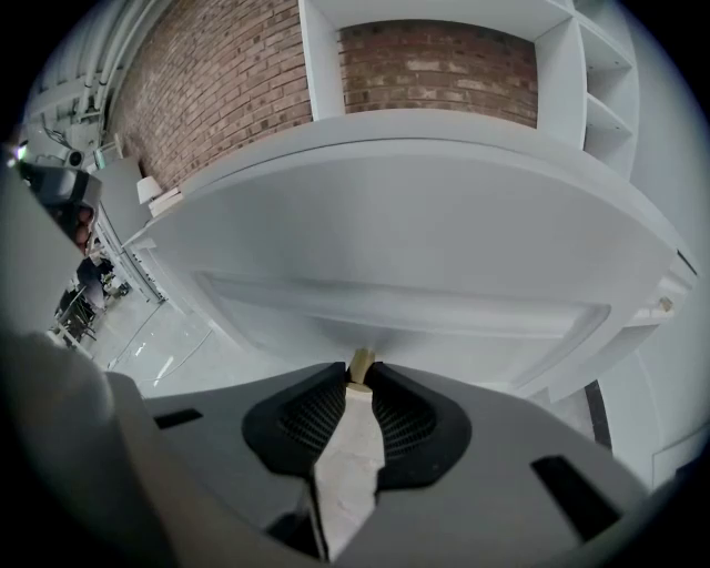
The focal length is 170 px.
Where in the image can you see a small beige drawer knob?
(361,361)

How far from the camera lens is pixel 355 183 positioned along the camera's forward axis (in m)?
0.063

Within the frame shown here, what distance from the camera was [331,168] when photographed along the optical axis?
0.061 metres
